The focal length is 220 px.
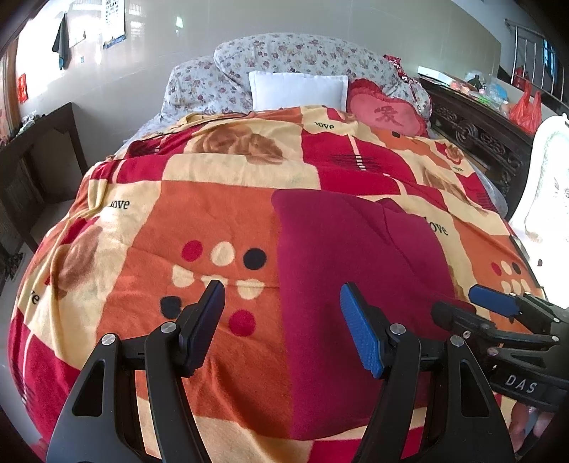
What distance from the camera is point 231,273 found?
24.8cm

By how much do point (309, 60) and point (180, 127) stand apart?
2.117 feet

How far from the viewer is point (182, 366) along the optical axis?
0.059 metres

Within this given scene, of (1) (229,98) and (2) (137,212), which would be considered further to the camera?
(1) (229,98)

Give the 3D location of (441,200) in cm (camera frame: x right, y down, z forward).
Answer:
(30.9, -6.3, 33.7)

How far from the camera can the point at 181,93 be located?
0.739 metres

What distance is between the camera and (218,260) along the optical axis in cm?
25.9

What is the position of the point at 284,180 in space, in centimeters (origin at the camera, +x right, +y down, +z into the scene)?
(0.4, -7.8, 32.3)

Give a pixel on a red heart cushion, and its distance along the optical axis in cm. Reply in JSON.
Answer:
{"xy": [388, 112], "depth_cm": 75.8}

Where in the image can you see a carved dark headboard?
[473, 127]

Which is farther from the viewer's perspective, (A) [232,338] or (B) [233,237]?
(B) [233,237]

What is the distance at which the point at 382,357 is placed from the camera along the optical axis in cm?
6.3

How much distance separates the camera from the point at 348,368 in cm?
12.5

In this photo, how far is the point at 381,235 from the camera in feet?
0.682

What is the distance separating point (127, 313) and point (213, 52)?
1275mm

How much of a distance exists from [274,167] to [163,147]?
0.956 feet

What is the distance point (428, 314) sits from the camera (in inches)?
5.79

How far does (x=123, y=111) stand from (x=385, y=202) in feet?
5.093

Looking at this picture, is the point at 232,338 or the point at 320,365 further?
the point at 232,338
